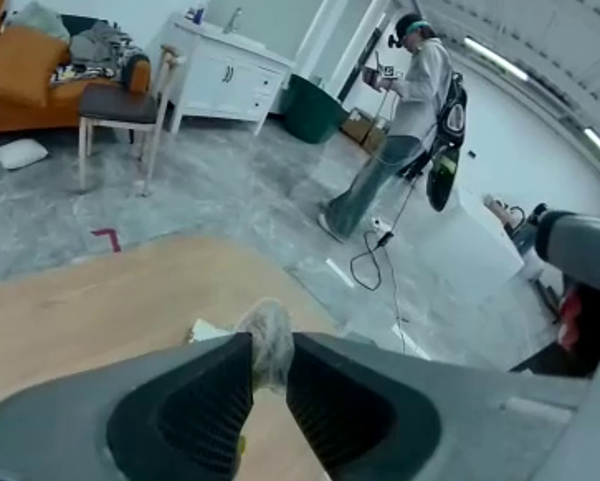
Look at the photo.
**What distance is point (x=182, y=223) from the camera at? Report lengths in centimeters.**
roughly 109.7 cm

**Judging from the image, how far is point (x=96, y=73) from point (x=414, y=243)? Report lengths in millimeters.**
roughly 2732 mm

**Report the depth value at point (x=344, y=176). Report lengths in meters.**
roughly 2.656 m

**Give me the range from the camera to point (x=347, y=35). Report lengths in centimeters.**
roughly 292.8 cm

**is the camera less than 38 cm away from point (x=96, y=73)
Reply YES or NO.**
NO

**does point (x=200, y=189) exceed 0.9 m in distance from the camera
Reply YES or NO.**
YES

